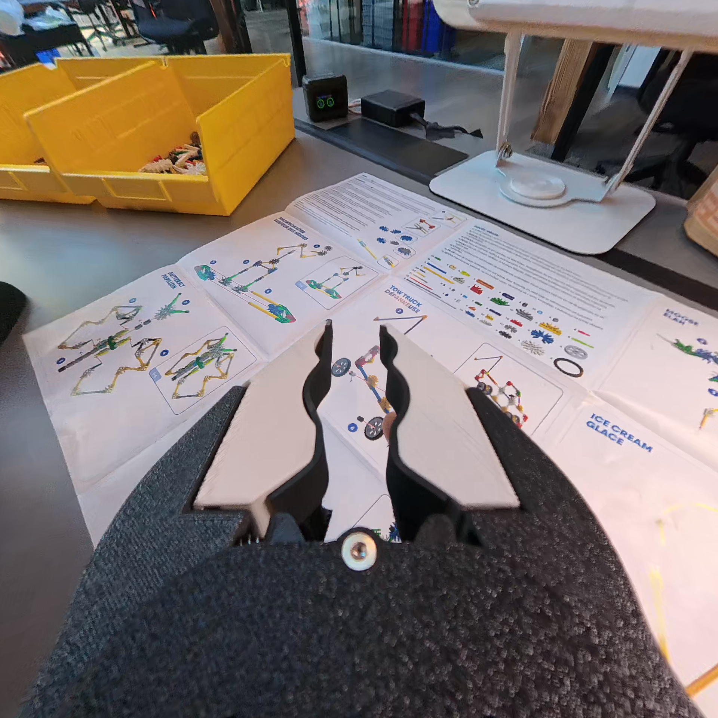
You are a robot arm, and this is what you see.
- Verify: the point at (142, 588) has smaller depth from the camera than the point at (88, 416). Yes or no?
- Yes
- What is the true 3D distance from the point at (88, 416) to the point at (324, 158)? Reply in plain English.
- distance from the point at (88, 416) to the point at (324, 158) is roughly 45.5 centimeters
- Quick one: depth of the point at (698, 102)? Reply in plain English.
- The point at (698, 102) appears at a camera distance of 120.4 centimeters.
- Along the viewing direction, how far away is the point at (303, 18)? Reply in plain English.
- From where the picture was taken, the point at (303, 18) is about 448.4 centimeters away.
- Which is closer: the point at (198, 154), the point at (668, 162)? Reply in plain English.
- The nearer to the camera, of the point at (198, 154) and the point at (668, 162), is the point at (198, 154).
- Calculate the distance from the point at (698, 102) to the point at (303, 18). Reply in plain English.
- The straight-line distance between the point at (698, 102) and the point at (303, 18) is 565.1 centimeters.
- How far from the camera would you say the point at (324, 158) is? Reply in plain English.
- The point at (324, 158) sits 46.8 centimeters from the camera.
